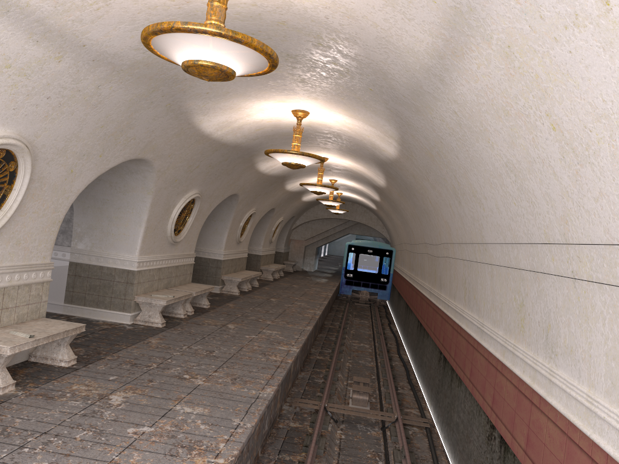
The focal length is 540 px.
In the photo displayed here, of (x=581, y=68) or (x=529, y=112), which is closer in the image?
(x=581, y=68)

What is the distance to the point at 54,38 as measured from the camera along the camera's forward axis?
15.5 feet

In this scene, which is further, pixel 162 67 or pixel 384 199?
pixel 384 199

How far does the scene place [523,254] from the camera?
4.79m

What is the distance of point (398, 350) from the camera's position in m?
15.5

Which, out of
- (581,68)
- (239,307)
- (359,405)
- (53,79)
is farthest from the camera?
(239,307)

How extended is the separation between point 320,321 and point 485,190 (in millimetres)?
9325

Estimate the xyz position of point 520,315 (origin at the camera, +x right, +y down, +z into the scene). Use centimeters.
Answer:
(199, 79, 504)

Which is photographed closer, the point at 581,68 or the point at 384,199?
the point at 581,68

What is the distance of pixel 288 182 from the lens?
17.3 meters

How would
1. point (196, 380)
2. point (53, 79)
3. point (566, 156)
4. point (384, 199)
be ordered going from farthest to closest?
point (384, 199)
point (196, 380)
point (53, 79)
point (566, 156)

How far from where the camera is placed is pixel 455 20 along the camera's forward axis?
135 inches

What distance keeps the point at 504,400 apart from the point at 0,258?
5.63 metres

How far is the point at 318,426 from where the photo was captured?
797 cm

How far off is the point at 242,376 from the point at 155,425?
84.2 inches

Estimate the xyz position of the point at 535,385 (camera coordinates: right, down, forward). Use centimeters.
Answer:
(188, 128, 446)

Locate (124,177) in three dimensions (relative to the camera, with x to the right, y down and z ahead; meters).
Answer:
(-3.17, -0.94, 9.18)

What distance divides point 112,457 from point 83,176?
3945 millimetres

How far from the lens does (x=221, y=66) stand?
382cm

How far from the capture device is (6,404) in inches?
205

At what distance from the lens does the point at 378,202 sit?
19.7 m

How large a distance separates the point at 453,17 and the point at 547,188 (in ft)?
4.40

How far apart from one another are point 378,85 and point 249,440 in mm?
3998
